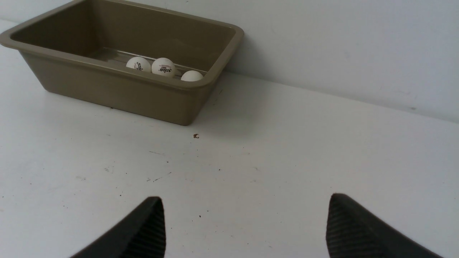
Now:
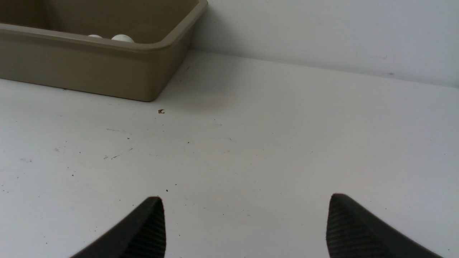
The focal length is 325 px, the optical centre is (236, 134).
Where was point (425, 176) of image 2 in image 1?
[435, 220]
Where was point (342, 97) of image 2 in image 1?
[364, 131]
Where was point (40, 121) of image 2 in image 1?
[92, 140]
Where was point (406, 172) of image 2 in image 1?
[417, 215]
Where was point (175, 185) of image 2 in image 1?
[207, 211]
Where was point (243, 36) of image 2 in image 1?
[274, 62]
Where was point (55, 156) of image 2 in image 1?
[105, 176]
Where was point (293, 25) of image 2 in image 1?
[323, 56]
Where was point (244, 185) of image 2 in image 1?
[267, 216]
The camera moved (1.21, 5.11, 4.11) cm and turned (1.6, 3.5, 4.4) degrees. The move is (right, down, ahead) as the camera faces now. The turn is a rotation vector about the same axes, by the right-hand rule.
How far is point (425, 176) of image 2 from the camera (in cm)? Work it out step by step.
Same point in image 1: (435, 220)
Lens distortion: small
Corrected for the turn = (435, 220) rotated by (-1.6, -3.5, -4.4) degrees = (416, 212)
Parallax in y = 212 - 176 = 36 px
Pixels from centre = 212 - 134 = 78 px
Depth = (focal length · move down - pixels from centre · move ahead) / parallax = (325 · 5.11 - 78 · 4.11) / 36 = (1660.75 - 320.58) / 36 = 1340.17 / 36 = 37.2 cm
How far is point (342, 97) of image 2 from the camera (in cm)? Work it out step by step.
Same point in image 1: (364, 131)
Lens distortion: small
Corrected for the turn = (364, 131) rotated by (-1.6, -3.5, -4.4) degrees = (341, 131)
Parallax in y = 131 - 97 = 34 px
Pixels from centre = 131 - 134 = -3 px
Depth = (focal length · move down - pixels from centre · move ahead) / parallax = (325 · 5.11 - (-3) · 4.11) / 34 = (1660.75 - (-12.33)) / 34 = 1673.08 / 34 = 49.2 cm
